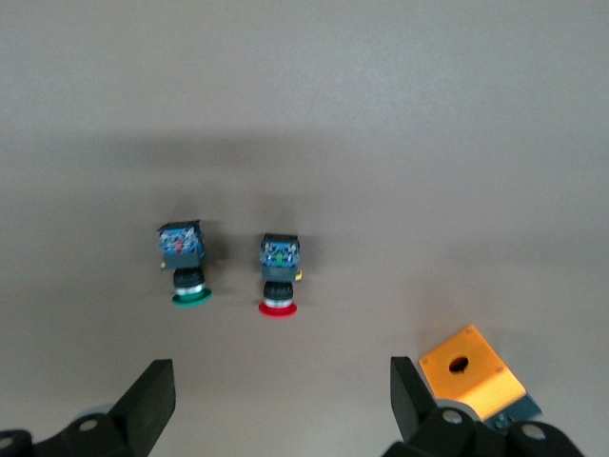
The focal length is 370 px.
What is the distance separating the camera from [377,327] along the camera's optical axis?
396 mm

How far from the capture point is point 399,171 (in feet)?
1.135

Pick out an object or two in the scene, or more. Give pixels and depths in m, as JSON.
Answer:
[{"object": "red button", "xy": [278, 272], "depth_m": 0.344}]

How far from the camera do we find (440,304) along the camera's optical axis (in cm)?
38.9

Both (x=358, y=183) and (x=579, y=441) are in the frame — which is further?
(x=579, y=441)

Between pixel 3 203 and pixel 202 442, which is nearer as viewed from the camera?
pixel 3 203

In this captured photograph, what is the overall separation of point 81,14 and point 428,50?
0.956 feet

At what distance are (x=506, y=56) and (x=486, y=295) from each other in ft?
0.758

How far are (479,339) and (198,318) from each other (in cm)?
29.2

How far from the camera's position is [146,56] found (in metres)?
0.311

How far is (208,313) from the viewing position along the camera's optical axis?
15.26 inches

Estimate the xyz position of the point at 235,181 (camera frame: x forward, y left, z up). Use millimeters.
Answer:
(346, 67, 46)

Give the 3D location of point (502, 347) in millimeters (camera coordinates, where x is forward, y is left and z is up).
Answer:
(407, -219, -131)

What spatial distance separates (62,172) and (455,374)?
1.390 feet

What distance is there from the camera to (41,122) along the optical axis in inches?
12.83

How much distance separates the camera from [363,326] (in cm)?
39.5

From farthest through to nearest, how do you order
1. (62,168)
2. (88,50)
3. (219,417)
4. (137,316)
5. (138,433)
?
(219,417), (137,316), (62,168), (88,50), (138,433)

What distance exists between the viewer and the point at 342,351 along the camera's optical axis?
405mm
